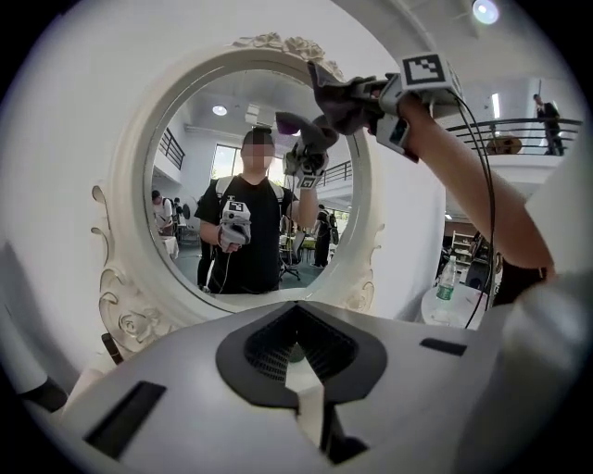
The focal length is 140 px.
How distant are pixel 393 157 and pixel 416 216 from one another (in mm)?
323

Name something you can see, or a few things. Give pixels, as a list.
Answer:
- mirror (200, 149)
- bottle (447, 277)
- raised cloth (338, 93)

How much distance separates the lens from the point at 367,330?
0.061 metres

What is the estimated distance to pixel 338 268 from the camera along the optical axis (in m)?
0.326

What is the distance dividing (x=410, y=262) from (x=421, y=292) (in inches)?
19.88

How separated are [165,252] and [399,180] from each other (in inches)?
25.94

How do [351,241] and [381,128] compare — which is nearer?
[381,128]

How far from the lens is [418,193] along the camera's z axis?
20.10 inches

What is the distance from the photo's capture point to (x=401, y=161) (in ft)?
1.319

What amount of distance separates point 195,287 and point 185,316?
0.060 meters

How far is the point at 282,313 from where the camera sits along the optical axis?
0.087 m

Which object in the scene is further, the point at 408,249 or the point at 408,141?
the point at 408,249

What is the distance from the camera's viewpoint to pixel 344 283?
31.3 cm

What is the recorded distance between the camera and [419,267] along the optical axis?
2.171 ft

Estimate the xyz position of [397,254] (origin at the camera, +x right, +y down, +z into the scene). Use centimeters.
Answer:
(38.1, 7.2, 45.0)

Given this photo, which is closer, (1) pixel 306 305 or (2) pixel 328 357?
(2) pixel 328 357

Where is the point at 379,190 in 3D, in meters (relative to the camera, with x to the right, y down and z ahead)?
(0.219, -0.117, 0.324)

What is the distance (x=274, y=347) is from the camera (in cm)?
7.5
